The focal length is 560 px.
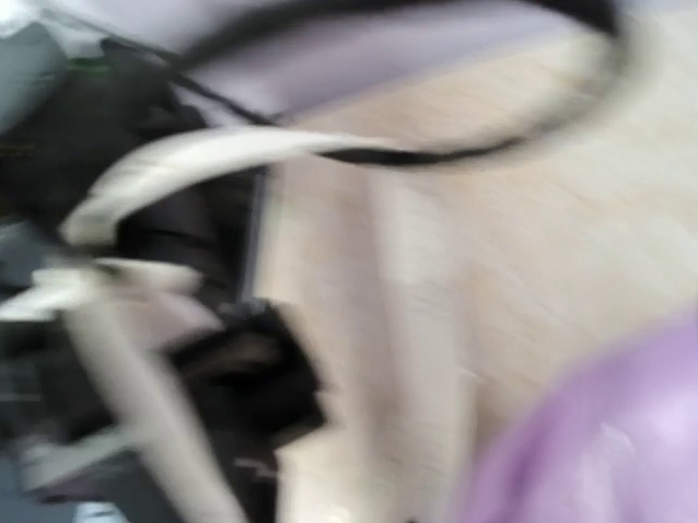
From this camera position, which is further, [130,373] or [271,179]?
[271,179]

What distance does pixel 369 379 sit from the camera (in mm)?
359

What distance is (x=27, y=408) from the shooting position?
8.6cm

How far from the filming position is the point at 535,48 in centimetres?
58.1

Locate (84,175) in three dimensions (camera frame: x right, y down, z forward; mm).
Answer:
(-85, -28, 168)

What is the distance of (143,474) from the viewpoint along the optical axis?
149mm

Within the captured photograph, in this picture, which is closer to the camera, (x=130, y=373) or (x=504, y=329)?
(x=130, y=373)

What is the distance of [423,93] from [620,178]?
258mm

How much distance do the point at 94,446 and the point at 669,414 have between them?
0.567ft

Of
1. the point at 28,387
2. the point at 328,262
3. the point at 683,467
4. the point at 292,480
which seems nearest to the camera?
the point at 28,387

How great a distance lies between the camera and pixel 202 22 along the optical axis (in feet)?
1.979

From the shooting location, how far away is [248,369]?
0.569 ft

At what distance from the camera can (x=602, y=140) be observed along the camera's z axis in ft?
1.434

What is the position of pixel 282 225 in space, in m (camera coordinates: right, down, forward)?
(-0.061, -0.033, 0.512)

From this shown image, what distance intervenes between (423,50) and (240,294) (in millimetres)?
376

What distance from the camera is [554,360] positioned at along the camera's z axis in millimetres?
319

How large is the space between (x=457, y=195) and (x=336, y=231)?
0.351ft

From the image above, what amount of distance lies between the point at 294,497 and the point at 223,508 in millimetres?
187

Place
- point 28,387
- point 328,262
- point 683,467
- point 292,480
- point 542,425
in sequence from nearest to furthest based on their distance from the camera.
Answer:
point 28,387 < point 683,467 < point 542,425 < point 292,480 < point 328,262

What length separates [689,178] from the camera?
14.76 inches

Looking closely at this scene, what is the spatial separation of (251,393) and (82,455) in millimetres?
56

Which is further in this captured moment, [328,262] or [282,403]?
[328,262]

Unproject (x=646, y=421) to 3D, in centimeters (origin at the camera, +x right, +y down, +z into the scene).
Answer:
(9.3, 5.0, 15.9)
